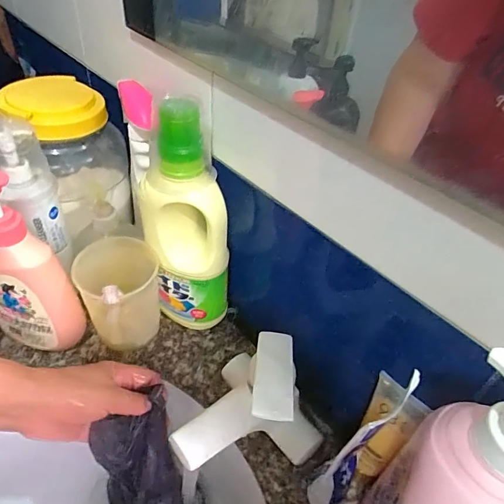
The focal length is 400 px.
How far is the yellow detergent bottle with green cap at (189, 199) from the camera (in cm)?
44.7
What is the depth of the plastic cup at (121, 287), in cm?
46.2
